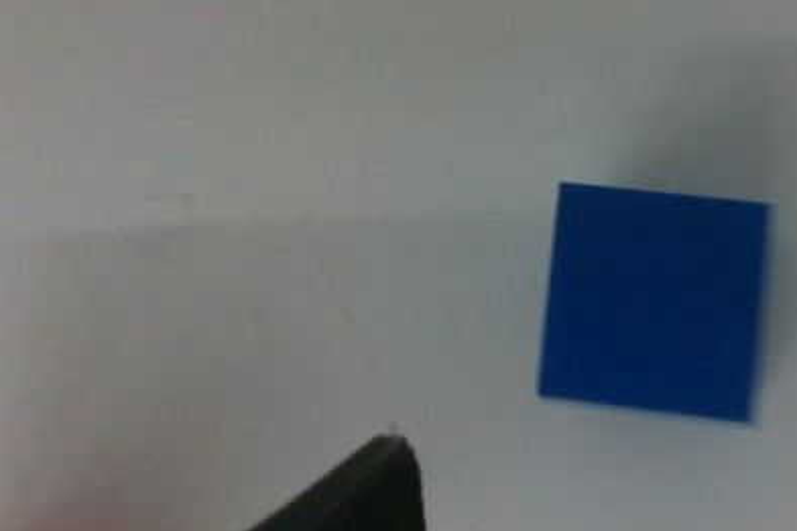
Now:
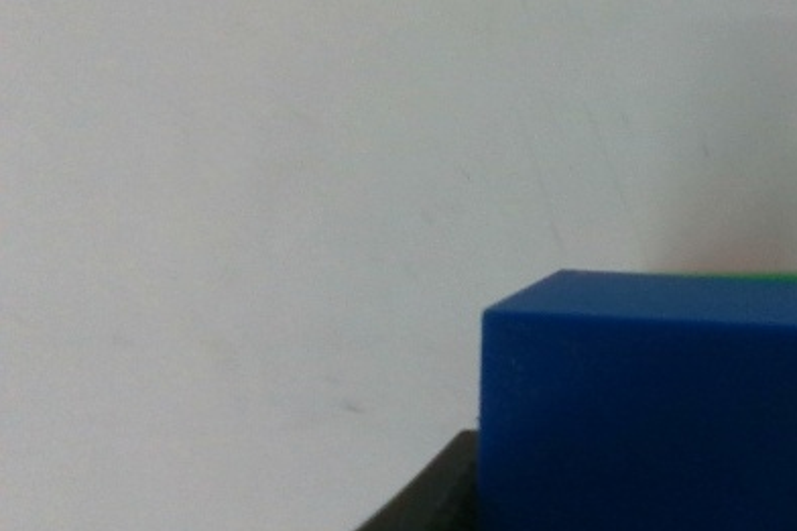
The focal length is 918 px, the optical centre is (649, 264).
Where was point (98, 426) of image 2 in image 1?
out of view
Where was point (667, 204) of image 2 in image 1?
[20, 460]
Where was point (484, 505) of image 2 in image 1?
on the gripper
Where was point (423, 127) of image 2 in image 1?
out of view
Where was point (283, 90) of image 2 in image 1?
out of view
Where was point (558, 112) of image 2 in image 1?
out of view
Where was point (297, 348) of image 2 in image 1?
out of view
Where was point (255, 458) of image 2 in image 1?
out of view
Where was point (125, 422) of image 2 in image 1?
out of view
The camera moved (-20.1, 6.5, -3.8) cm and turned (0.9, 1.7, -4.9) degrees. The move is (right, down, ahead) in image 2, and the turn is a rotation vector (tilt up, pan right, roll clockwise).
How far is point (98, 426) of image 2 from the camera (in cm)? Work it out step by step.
In image 1: out of view, so can't triangulate
Estimated depth ≈ 30.0 cm
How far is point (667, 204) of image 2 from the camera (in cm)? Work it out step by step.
In image 1: (20, 460)
Lens distortion: small
Without the rotation = (20, 460) rotated by (-0.9, -1.7, 4.9) degrees = (-38, 422)
Shift in x = -38 − 667 = -705 px
Pixels from centre = -38 − 649 = -687 px
Depth = (focal length × move right − pixels from centre × move ahead) ÷ shift = (918 × (-20.1) − (-687) × (-3.8)) ÷ (-705) = (-18451.8 − 2610.6) ÷ (-705) = -21062.4 ÷ (-705) = 29.9 cm
